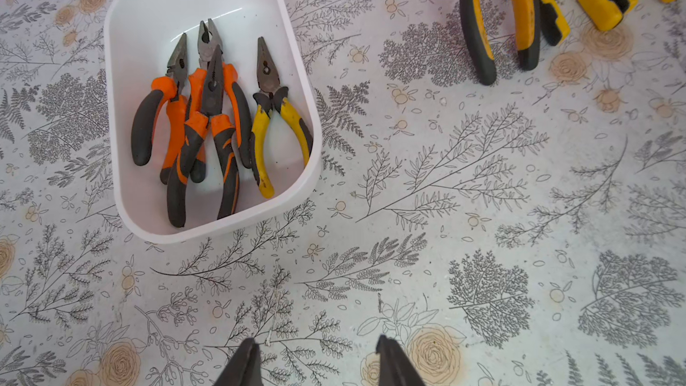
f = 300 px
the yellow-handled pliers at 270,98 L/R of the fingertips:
Left
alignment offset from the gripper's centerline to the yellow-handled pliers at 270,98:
Left: 5.3 cm, up: 2.4 cm
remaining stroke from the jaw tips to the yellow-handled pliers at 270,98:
21.9 cm
